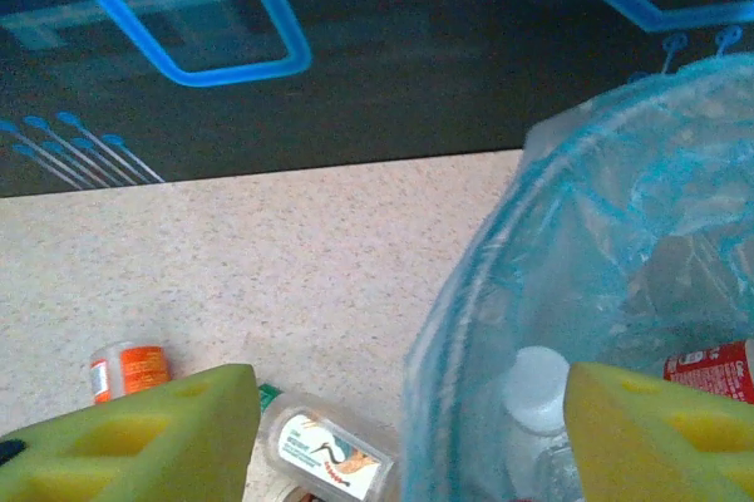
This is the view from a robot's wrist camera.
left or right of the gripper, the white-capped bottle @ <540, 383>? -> Right
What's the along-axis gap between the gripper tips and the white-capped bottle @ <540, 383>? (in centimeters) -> 5.3 cm
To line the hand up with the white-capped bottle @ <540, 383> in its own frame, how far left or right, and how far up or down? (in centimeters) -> Right 4.4 cm, down 5.4 cm
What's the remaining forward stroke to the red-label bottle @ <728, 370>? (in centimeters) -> 12.8 cm
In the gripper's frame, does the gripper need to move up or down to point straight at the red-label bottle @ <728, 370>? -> Down
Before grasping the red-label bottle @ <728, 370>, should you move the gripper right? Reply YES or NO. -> YES
